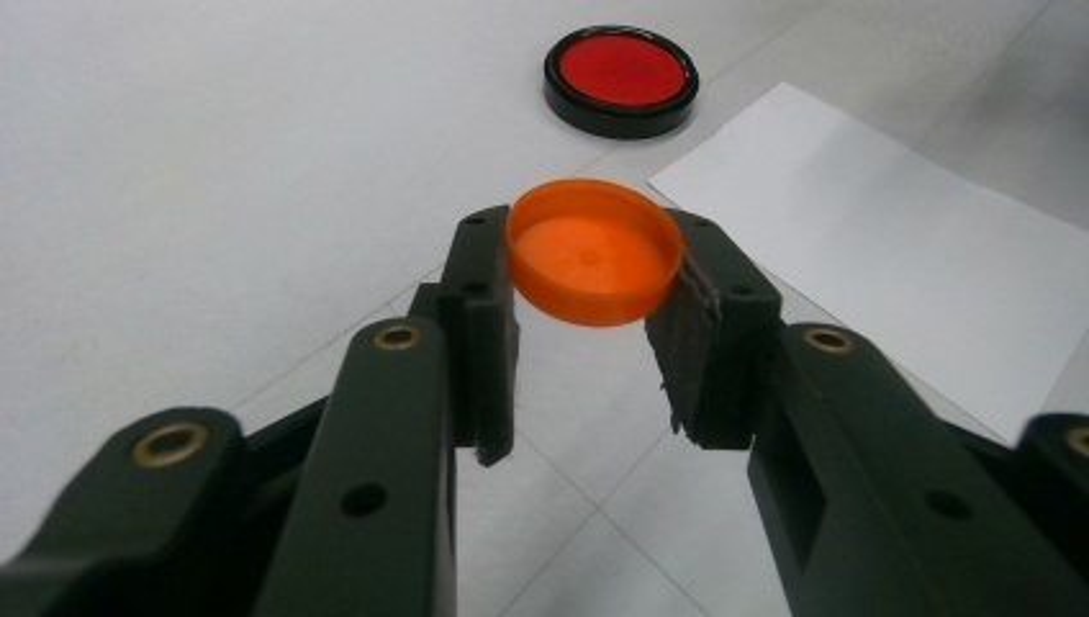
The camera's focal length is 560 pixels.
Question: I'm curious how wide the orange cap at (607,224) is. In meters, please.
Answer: 0.03 m.

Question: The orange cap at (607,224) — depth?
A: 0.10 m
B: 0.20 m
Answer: A

